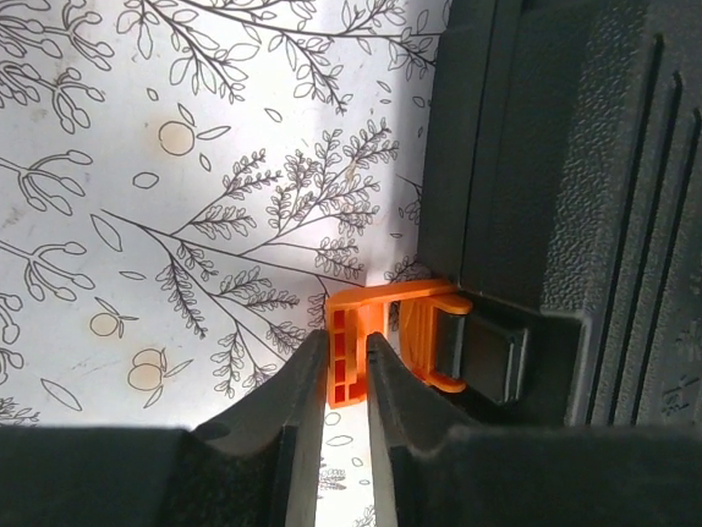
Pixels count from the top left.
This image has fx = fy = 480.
(1) Along the gripper's pointing direction, how far is the fingertip plane from the orange latch, in centimeters?
Solution: 0.8
(2) State the lateral offset of the orange latch with respect to the gripper tips. Report lengths in centimeters. Count left as positive.
Solution: -0.4
